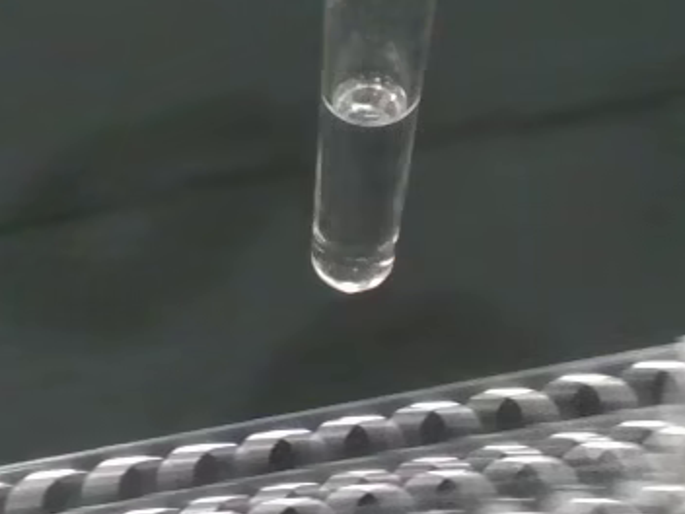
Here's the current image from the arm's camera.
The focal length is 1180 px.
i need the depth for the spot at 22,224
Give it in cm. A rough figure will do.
Somewhere near 54 centimetres.
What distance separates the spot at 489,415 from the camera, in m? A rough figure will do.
The spot at 489,415 sits about 0.44 metres away.
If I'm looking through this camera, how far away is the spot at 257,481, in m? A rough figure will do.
0.42 metres or so.
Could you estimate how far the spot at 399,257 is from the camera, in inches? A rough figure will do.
It's 20 inches away.
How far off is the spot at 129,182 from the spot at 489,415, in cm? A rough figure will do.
Somewhere around 21 centimetres.
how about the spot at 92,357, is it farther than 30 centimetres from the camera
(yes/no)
yes
